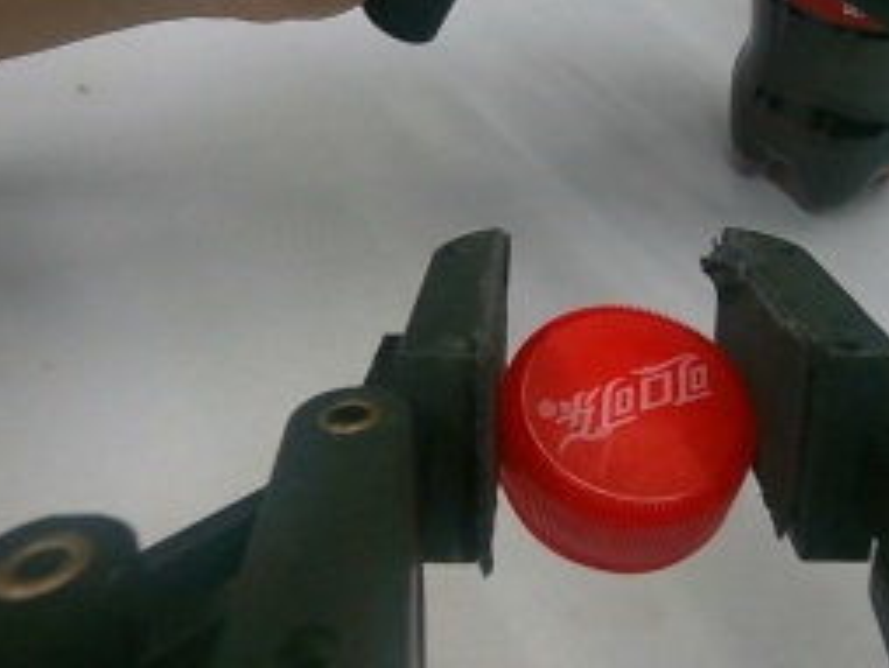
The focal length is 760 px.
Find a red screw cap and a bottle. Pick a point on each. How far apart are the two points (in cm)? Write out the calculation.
Red screw cap: at (628, 435), depth ≈ 8.0 cm
Bottle: at (848, 92), depth ≈ 20.1 cm
Gap in the image plane ≈ 9.4 cm
Depth gap = 20.1 - 8.0 = 12.1 cm
Distance = √(gap in the image plane² + depth gap²) = √(9.4² + 12.1²) = 15.3 cm
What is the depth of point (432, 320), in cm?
7.8
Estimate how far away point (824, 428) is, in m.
0.073
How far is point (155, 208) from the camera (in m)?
0.262
